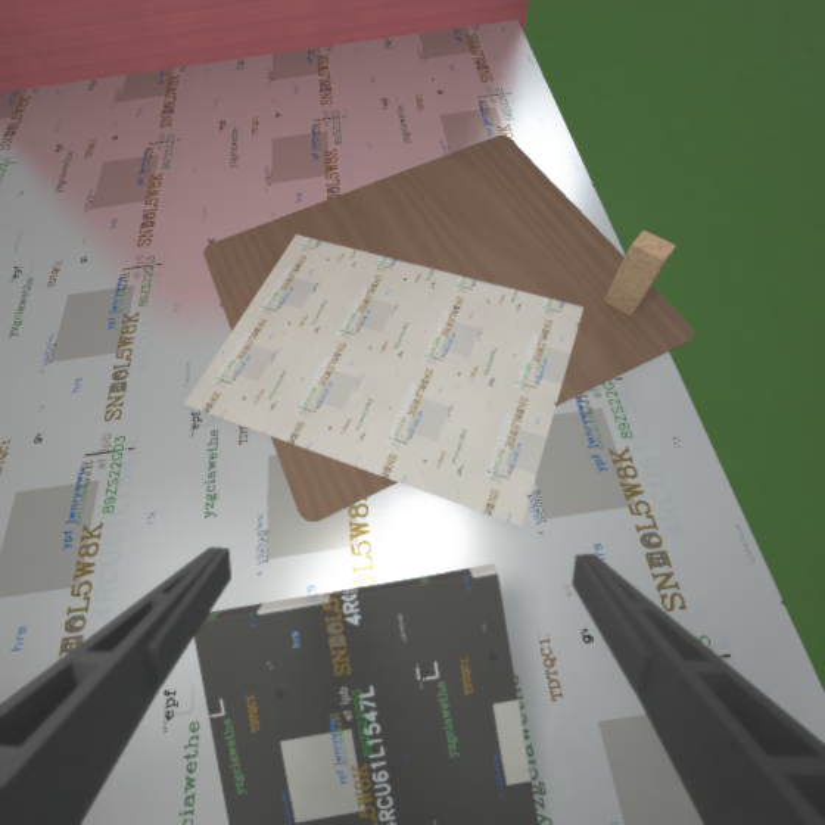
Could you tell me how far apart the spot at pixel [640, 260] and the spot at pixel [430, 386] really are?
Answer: about 192 mm
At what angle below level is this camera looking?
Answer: about 64°
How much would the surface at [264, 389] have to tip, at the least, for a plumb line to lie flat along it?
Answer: about 90°
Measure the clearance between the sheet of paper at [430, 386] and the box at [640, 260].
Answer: about 19 mm
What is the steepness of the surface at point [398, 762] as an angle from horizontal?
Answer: about 28°
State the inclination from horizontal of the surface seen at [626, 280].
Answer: about 90°
